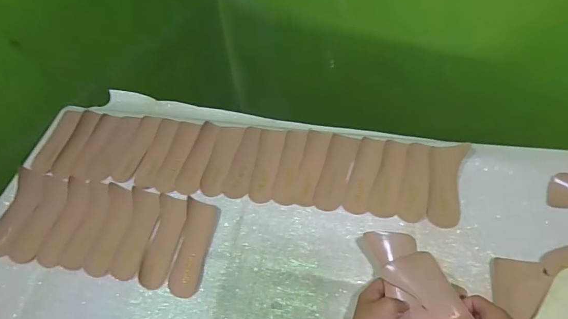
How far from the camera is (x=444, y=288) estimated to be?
478 mm

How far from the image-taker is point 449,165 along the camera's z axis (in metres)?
0.660

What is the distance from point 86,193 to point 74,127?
0.143 meters

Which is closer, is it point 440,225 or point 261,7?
point 440,225

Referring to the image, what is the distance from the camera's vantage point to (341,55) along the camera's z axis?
3.917 ft

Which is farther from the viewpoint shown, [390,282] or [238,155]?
[238,155]

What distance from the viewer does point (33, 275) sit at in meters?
0.578

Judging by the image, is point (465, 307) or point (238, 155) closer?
point (465, 307)

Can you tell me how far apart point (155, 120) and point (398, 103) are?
719mm

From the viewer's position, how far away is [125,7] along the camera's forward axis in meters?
1.084

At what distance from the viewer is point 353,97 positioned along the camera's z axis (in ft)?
4.047

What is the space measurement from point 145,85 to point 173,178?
660 mm

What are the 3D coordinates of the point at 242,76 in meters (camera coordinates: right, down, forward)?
(-0.145, -0.292, 1.413)

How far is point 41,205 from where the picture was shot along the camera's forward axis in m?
0.641

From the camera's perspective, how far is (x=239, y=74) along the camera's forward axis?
1.417 m

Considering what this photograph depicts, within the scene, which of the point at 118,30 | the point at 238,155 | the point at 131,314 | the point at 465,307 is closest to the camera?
the point at 465,307

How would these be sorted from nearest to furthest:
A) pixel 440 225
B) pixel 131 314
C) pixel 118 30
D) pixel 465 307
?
pixel 465 307, pixel 131 314, pixel 440 225, pixel 118 30

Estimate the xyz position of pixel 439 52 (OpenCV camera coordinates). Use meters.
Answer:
(0.391, -0.271, 1.043)

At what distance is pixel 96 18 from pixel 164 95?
33.4 centimetres

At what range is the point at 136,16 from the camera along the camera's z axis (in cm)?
112.0

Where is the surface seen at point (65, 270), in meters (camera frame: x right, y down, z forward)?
(-0.322, 0.164, 0.580)

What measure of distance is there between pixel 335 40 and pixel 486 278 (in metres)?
0.813

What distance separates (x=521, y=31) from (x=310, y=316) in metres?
0.796
